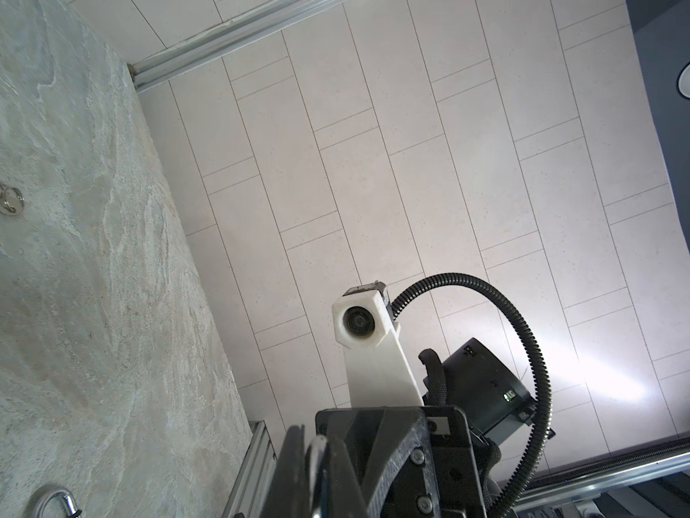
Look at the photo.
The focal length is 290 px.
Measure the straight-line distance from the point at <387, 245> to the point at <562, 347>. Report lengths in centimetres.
41.2 cm.
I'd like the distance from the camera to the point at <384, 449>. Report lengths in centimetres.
14.9 cm.
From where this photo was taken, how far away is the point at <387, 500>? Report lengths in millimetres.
158 mm.
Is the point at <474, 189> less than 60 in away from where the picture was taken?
Yes.
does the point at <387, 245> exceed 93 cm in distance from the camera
No.
